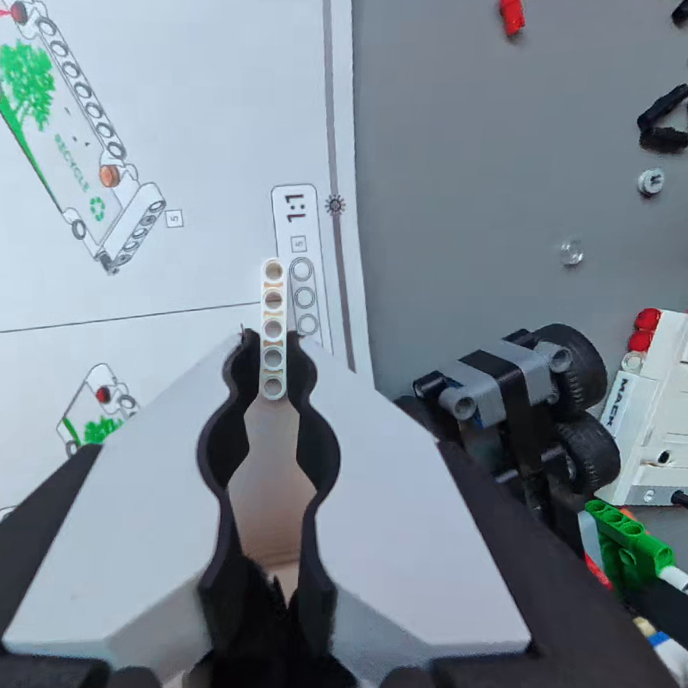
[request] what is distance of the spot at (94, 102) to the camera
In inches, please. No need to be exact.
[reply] 5
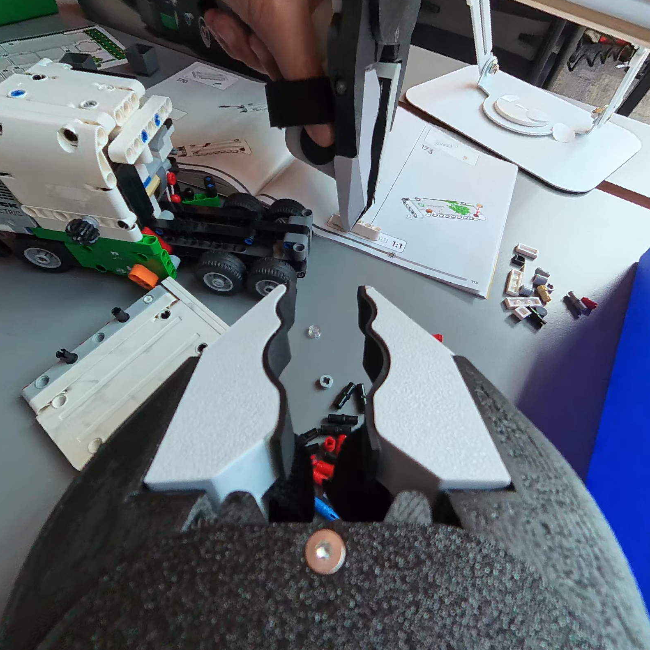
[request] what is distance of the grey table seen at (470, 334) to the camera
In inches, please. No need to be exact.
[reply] 8
